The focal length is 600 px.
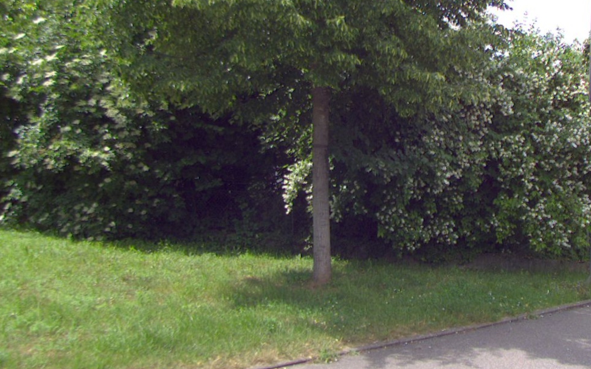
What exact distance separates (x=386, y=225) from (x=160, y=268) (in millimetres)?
3350

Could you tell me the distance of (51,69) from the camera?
11.0m

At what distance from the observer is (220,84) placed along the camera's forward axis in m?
6.46

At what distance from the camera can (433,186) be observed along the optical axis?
8.89 metres

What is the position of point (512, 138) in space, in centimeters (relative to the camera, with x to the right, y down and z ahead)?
(337, -69, 907)

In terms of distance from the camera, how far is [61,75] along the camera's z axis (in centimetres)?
1096

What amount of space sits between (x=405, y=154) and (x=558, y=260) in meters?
3.95

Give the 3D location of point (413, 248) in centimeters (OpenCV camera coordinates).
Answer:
(210, 110, 1059)

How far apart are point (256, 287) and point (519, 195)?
4513 millimetres

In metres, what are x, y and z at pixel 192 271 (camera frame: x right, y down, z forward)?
(-1.35, 1.11, 8.16)

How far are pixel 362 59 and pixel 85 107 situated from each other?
5994 millimetres

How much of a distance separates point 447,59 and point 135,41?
3367 mm

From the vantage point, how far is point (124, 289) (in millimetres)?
6973

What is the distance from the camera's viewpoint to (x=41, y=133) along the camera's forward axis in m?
11.0

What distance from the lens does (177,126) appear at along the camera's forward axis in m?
13.4

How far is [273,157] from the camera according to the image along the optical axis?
12.0m

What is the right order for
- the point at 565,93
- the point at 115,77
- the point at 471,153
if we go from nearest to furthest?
the point at 115,77 → the point at 471,153 → the point at 565,93

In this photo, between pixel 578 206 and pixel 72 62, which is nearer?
pixel 578 206

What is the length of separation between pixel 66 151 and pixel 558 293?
8.13 m

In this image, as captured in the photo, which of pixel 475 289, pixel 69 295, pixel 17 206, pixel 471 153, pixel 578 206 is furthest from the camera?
pixel 17 206

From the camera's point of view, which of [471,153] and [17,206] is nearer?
[471,153]

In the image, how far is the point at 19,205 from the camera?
11994 millimetres

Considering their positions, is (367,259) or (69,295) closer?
(69,295)
